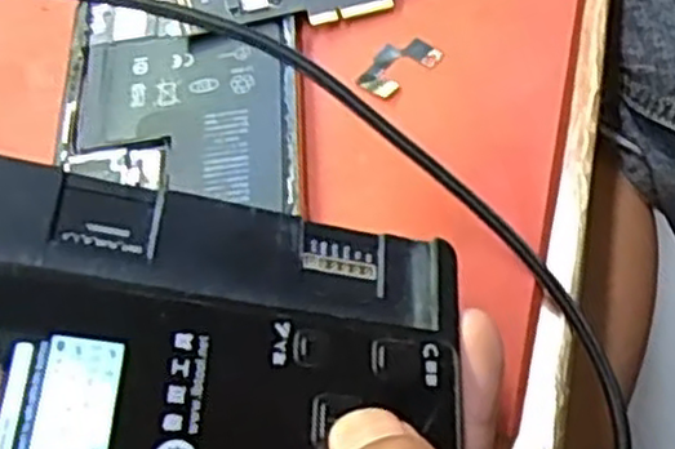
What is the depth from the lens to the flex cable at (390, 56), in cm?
26.9
